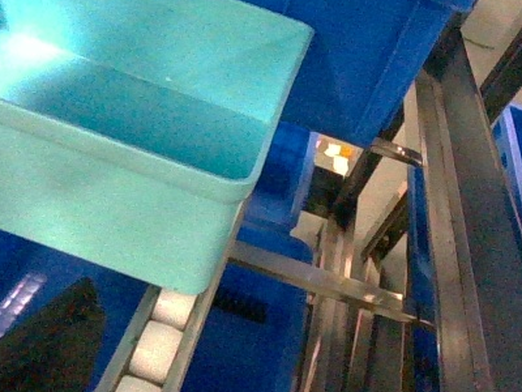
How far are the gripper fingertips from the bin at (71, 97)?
roughly 40.4 cm
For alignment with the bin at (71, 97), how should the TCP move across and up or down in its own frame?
left 18.7 cm / down 9.4 cm
